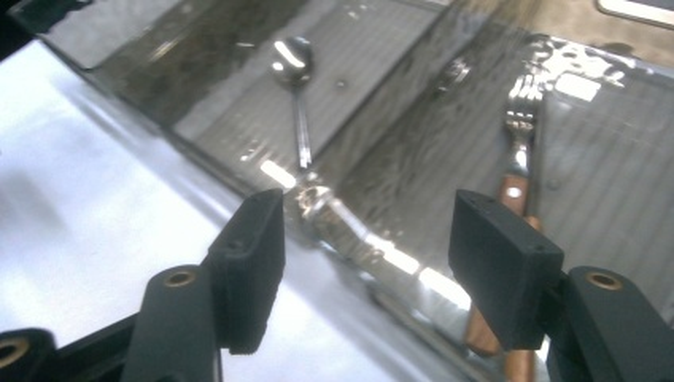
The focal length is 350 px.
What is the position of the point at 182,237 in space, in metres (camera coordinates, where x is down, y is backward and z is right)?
(0.034, -0.250, -0.112)

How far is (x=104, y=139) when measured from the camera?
0.31 m

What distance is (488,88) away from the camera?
0.26 meters

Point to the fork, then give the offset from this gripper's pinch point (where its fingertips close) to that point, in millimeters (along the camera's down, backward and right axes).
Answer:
[519,159], offset (-27, -119, 114)

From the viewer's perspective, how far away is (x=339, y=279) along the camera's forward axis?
21.5 cm

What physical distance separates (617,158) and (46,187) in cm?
43.9

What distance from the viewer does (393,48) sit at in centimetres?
30.4

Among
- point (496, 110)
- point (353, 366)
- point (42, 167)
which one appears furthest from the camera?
point (42, 167)

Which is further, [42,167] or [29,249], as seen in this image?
[42,167]

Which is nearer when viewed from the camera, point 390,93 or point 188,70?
point 390,93

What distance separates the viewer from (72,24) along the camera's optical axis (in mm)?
330

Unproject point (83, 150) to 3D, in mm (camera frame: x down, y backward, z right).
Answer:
(-37, -311, -229)

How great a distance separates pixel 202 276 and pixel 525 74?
283 millimetres

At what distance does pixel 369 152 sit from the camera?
0.20 meters

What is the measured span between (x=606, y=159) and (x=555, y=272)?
20.2cm

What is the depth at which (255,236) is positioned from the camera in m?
0.07

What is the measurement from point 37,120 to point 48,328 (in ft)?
0.74

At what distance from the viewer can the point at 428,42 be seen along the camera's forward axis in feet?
0.66
